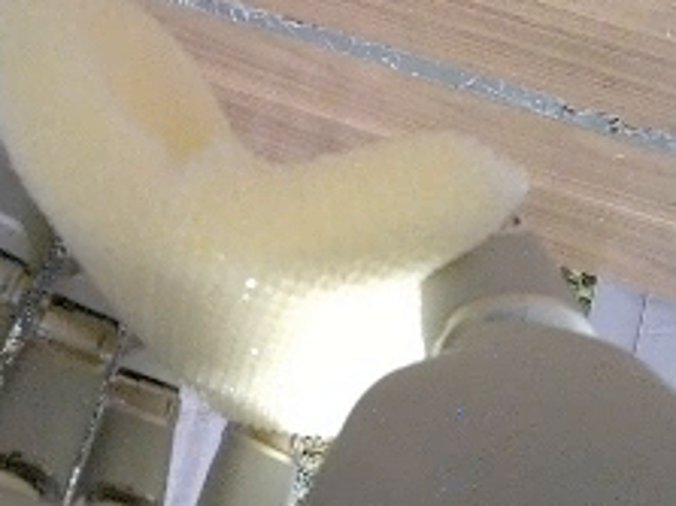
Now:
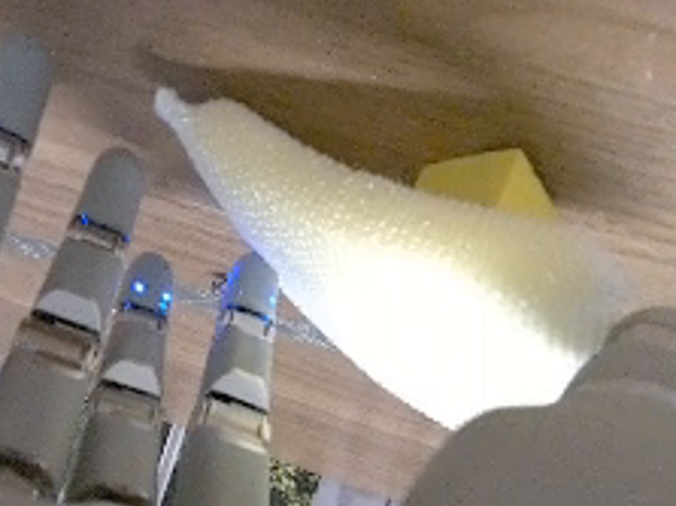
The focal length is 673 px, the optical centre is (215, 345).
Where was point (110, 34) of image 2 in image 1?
out of view
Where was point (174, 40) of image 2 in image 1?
out of view
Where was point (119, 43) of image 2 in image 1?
out of view
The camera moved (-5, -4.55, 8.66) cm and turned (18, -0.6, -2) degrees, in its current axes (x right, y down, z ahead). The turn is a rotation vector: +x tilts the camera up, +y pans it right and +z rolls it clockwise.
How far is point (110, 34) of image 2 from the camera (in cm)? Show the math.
In image 1: out of view, so can't triangulate
Depth ≈ 15.7 cm
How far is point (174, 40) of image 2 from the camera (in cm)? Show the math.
In image 1: out of view, so can't triangulate
Depth ≈ 15.2 cm
